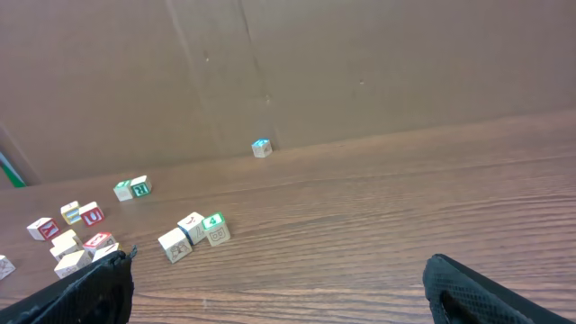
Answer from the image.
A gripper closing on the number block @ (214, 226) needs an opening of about 2.8 centimetres.
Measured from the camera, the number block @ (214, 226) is 39.5 centimetres away.
